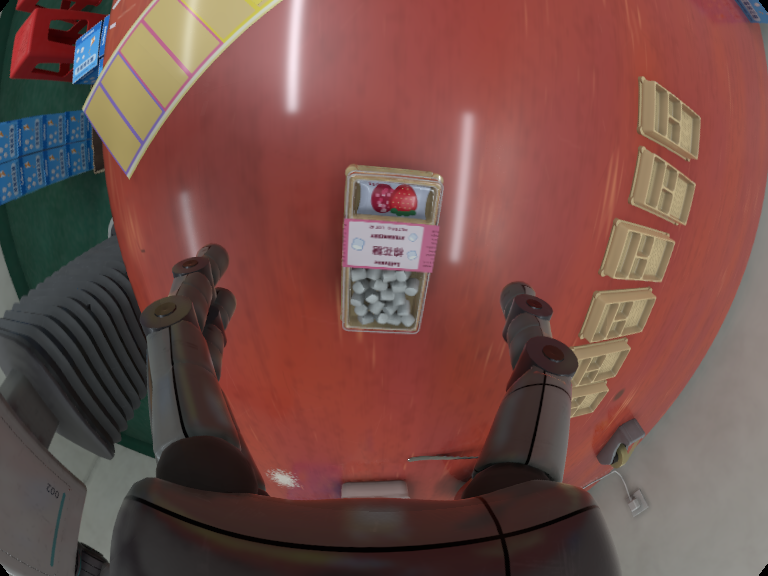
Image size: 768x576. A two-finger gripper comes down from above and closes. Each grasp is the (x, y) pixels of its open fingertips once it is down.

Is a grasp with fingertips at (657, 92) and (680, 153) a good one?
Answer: No

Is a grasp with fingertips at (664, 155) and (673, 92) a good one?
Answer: Yes

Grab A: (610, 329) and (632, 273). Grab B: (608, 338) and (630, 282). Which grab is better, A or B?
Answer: B

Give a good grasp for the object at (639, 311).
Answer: [[593, 343], [616, 281]]

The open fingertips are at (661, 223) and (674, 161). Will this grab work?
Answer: Yes

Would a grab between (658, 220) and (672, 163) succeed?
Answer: Yes

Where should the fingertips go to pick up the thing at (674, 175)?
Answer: [[654, 221], [668, 157]]

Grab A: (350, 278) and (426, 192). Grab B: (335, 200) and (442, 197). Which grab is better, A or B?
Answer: B

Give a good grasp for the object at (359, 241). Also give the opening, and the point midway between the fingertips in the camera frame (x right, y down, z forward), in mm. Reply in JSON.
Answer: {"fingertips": [[330, 244], [438, 252]], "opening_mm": 81, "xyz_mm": [1, -29, 208]}

